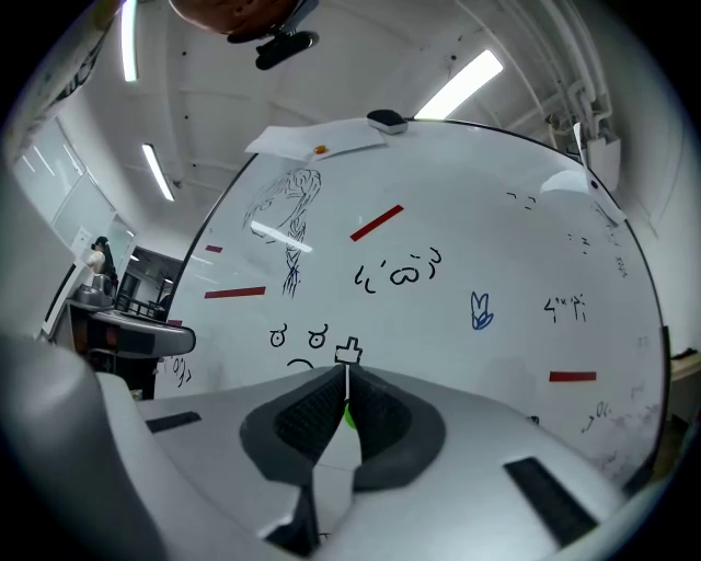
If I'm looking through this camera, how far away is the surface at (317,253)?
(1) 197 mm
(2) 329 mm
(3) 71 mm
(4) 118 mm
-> 1
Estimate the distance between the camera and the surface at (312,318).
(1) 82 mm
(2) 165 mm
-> 2
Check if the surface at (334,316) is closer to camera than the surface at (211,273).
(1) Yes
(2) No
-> 1
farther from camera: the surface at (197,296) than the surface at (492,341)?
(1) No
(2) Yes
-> 2
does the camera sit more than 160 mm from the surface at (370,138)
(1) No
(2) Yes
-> 2
